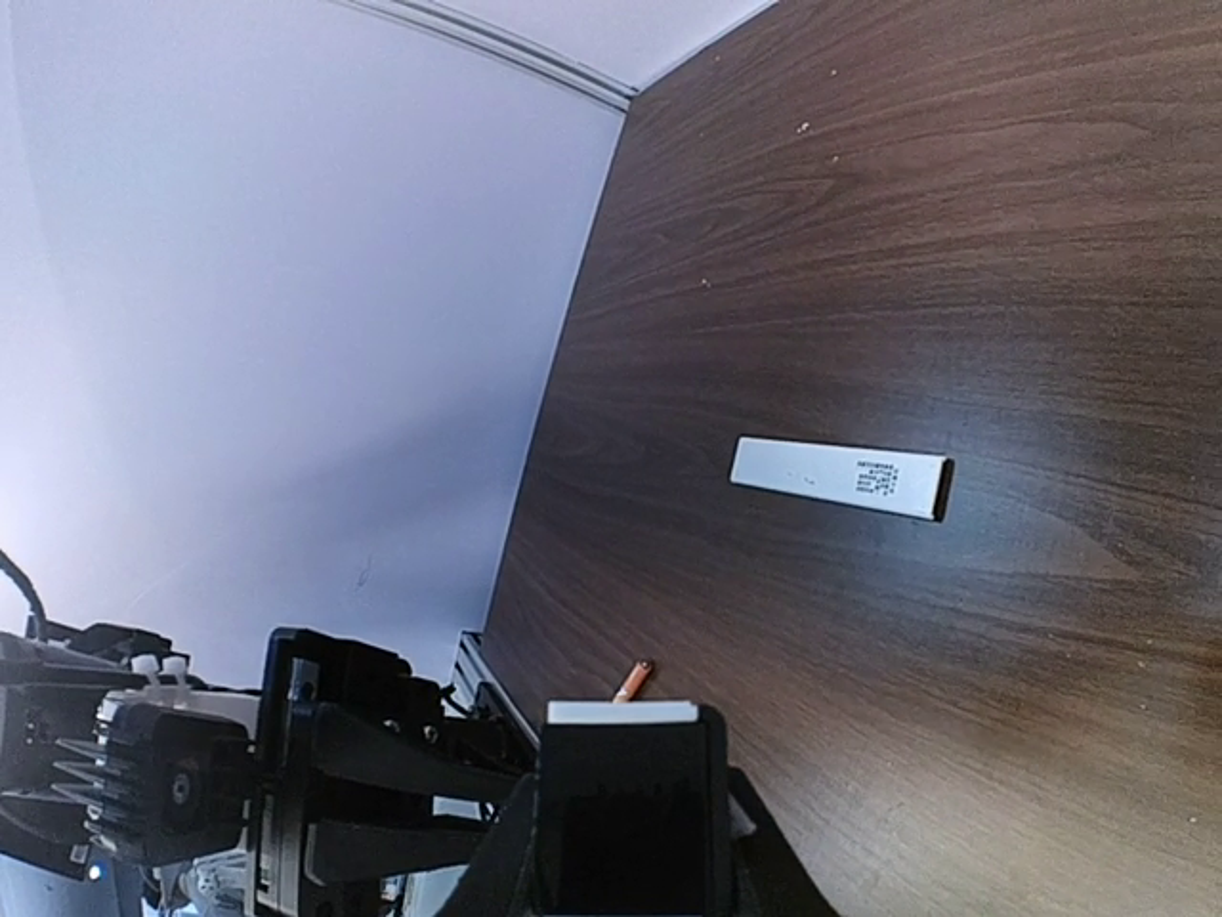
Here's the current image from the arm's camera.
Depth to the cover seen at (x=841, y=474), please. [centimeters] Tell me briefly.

The z-distance from the camera to the cover seen at (x=841, y=474) is 31.7 centimeters.

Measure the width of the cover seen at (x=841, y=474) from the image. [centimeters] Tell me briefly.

The breadth of the cover seen at (x=841, y=474) is about 2.9 centimeters.

